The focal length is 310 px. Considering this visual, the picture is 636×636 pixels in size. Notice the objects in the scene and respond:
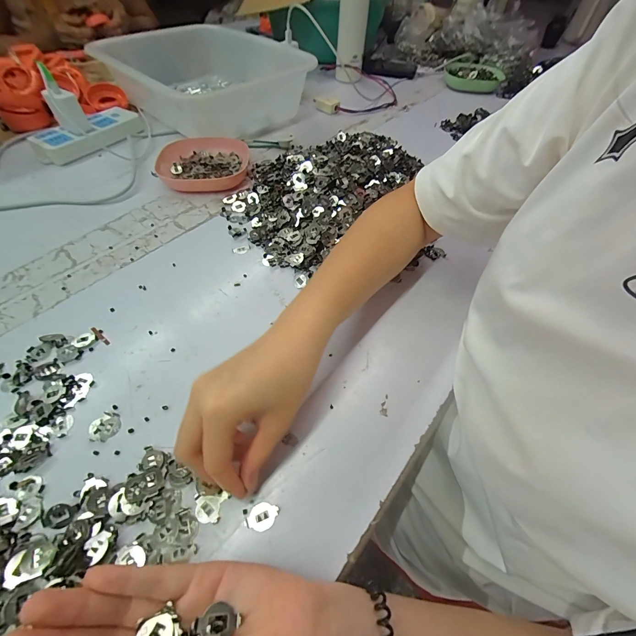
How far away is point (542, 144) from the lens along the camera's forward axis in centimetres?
19.9

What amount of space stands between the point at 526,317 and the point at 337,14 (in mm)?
884

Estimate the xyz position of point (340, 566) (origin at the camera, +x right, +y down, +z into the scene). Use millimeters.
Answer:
(15, 163, 202)

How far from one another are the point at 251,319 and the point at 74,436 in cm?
17.5

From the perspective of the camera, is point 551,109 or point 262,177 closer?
point 551,109

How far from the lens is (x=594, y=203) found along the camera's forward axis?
166 mm

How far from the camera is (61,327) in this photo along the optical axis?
30.7 cm

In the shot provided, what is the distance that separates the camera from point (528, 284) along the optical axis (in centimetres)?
18.7

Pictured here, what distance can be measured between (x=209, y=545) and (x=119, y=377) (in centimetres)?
16.3

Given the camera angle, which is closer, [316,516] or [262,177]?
[316,516]

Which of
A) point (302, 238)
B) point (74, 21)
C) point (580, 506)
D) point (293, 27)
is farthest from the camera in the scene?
point (74, 21)

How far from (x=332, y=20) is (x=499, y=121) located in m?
0.735

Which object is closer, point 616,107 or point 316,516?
point 616,107

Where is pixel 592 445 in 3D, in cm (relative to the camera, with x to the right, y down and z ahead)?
(11.9, 5.5, 13.3)

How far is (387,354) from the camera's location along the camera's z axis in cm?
30.0

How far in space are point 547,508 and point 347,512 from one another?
0.415 feet

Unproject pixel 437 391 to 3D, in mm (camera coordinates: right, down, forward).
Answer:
(108, 66, 278)

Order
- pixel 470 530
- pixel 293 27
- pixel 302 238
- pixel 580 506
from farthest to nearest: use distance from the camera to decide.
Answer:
pixel 293 27 → pixel 302 238 → pixel 470 530 → pixel 580 506

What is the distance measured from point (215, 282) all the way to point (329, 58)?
761mm

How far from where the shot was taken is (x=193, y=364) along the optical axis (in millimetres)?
290

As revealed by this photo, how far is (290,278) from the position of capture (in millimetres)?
359

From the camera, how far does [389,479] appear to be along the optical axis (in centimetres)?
23.5

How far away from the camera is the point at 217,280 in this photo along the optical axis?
35.3 centimetres
